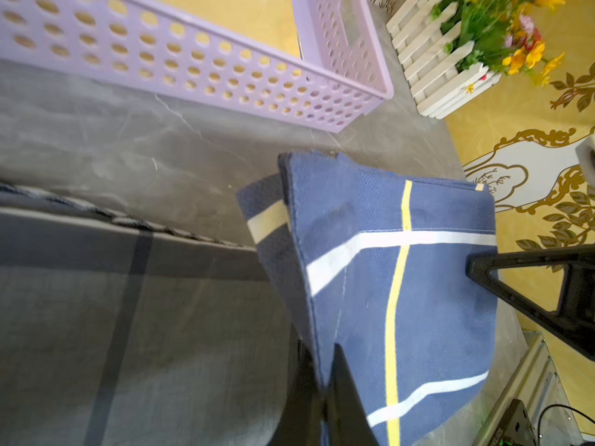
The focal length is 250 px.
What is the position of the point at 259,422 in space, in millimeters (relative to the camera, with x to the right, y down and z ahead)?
(-26, 132, 182)

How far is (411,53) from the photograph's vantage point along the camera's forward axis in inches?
18.40

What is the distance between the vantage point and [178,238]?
6.93 inches

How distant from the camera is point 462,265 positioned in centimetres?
19.1

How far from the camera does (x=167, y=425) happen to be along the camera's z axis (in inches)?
6.21

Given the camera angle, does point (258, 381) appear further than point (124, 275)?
Yes

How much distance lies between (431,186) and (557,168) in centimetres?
49.4

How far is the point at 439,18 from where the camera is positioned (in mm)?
411

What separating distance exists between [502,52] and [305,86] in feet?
1.20

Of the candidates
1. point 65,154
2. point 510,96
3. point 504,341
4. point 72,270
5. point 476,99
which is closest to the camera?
point 72,270

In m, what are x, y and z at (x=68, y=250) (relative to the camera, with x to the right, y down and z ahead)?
(-0.121, 0.013, 0.144)

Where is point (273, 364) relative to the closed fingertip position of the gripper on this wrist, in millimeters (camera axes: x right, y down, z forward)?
(-26, 53, 99)

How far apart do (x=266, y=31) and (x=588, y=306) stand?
1.193ft

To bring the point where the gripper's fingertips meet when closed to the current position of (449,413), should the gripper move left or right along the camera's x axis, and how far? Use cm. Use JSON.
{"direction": "right", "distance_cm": 10.7}

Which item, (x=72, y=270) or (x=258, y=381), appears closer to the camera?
(x=72, y=270)

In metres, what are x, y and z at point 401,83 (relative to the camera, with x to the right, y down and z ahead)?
(0.207, -0.257, 0.469)

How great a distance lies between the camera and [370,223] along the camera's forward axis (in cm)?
14.9

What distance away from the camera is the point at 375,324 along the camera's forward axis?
146 mm

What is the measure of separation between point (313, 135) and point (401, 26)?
383mm

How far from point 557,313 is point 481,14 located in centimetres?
42.1

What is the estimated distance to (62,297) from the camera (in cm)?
14.2

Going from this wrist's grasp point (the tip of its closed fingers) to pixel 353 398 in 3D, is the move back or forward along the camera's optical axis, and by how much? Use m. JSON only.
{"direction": "back", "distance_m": 0.031}

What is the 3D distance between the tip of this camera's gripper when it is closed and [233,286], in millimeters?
108

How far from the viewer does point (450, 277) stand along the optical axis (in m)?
0.18

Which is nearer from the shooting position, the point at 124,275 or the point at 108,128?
the point at 124,275

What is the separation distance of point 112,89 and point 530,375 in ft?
2.25

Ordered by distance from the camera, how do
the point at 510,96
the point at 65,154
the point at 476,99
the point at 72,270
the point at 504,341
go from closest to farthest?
the point at 72,270
the point at 65,154
the point at 504,341
the point at 510,96
the point at 476,99
